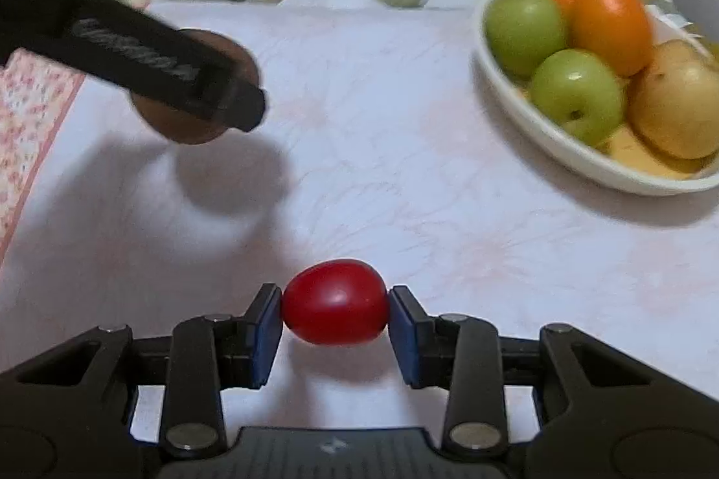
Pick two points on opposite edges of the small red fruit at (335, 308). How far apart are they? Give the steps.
True size: about 2.5 cm
Endpoints: (335, 260), (335, 345)
Size in pixels = 345 - 260 = 85 px
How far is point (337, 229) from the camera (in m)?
0.225
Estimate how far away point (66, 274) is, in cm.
20.9
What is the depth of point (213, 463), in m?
0.051
